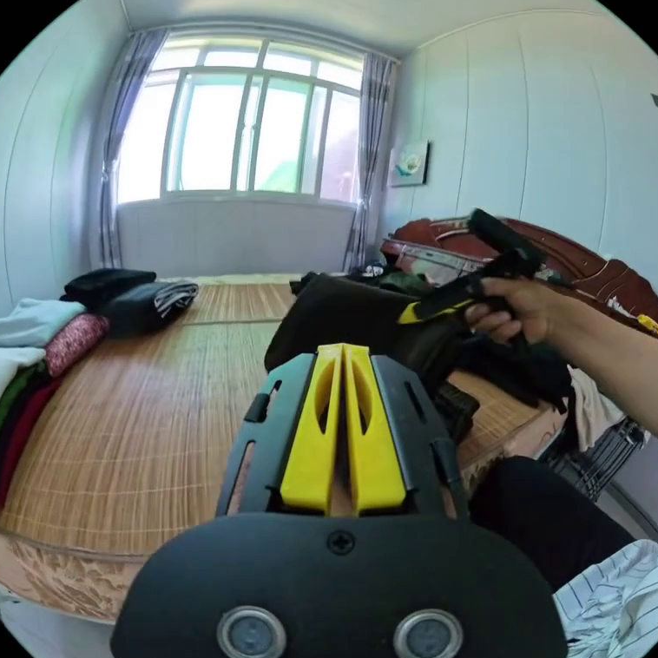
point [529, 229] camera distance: 138.5 cm.
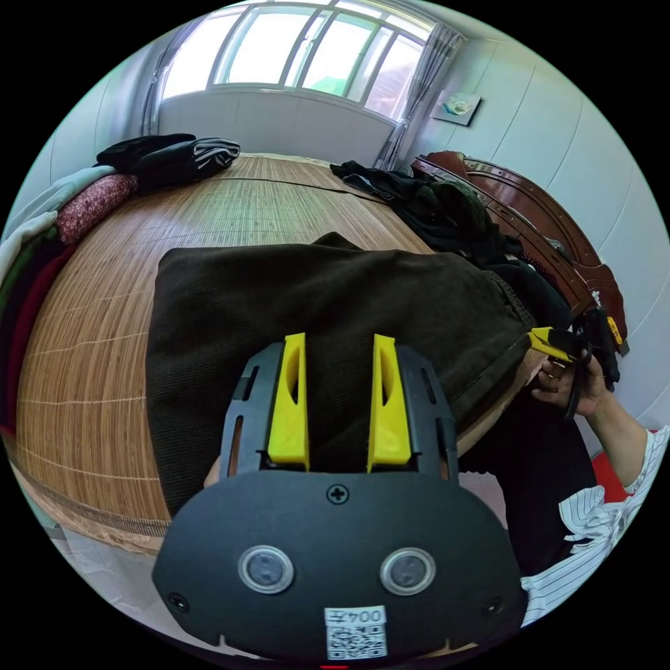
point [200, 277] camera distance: 17.6 cm.
